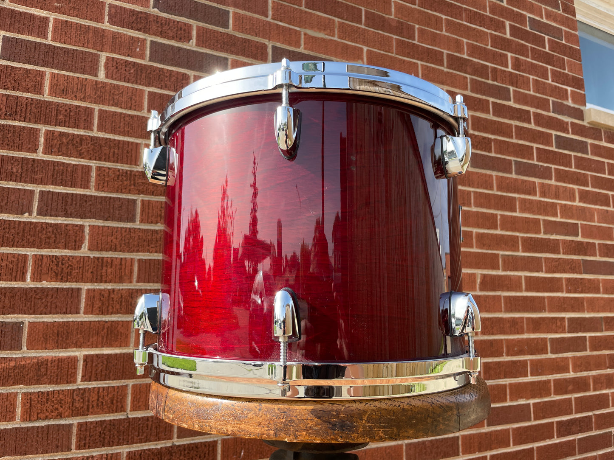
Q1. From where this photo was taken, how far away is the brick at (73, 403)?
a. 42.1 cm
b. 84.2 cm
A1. b

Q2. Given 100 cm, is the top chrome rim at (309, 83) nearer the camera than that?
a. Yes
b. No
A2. a

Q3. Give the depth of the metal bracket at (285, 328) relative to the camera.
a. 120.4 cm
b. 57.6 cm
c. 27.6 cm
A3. b

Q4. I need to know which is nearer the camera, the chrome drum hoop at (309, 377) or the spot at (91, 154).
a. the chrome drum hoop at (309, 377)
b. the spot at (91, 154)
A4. a

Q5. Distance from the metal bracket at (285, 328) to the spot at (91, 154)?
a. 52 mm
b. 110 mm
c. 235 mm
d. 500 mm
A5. d

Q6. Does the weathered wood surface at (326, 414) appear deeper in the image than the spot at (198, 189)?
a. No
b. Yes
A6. a

